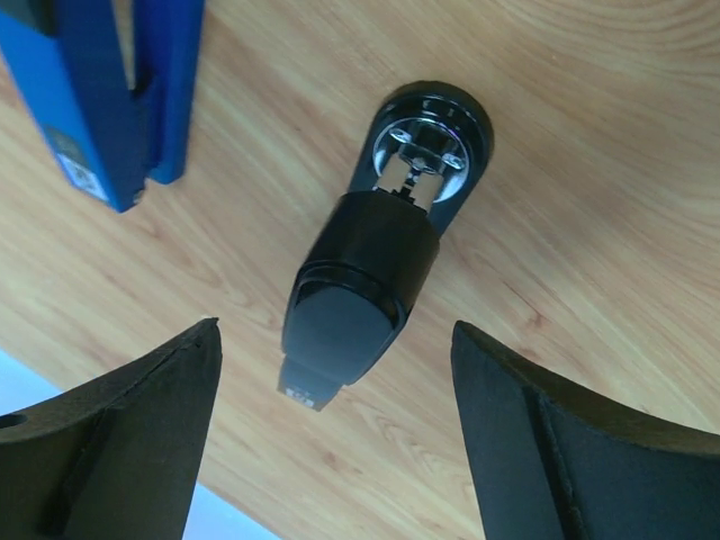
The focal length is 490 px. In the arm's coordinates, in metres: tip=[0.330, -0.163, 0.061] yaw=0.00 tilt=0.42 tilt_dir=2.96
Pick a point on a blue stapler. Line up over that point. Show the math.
Blue stapler: at (111, 117)
Spot straight below the gripper: (336, 331)
Error right in the picture ≈ -0.078 m
Error up in the picture ≈ 0.047 m
Picture right, in the arm's axes = (cos(yaw), sin(yaw)) = (cos(0.00), sin(0.00)) = (1.000, 0.000)
Picture up, in the arm's axes = (-sin(yaw), cos(yaw)) = (0.000, 1.000)
Move = error right * picture right + error up * picture up = -0.078 * (1.000, 0.000) + 0.047 * (0.000, 1.000) = (-0.078, 0.047) m
Target = tip + move = (0.330, -0.163) + (-0.078, 0.047) = (0.252, -0.116) m
Length of the move = sqrt((-0.078)^2 + 0.047^2) = 0.091 m
Lined up already (within 0.02 m)? 0.091 >= 0.02, so no
